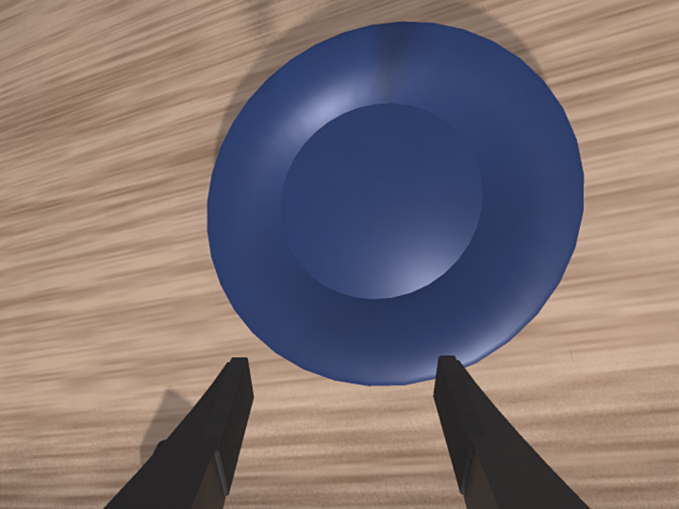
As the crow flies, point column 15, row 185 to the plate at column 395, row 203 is 31.5 cm.
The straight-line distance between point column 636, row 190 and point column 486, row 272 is 8.4 cm.
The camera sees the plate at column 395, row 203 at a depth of 21.7 cm.
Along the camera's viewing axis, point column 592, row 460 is 17.4 cm out.
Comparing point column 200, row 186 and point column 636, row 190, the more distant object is point column 200, row 186.
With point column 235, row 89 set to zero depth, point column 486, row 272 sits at -7.6 cm.
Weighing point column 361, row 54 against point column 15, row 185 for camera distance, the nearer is point column 361, row 54.
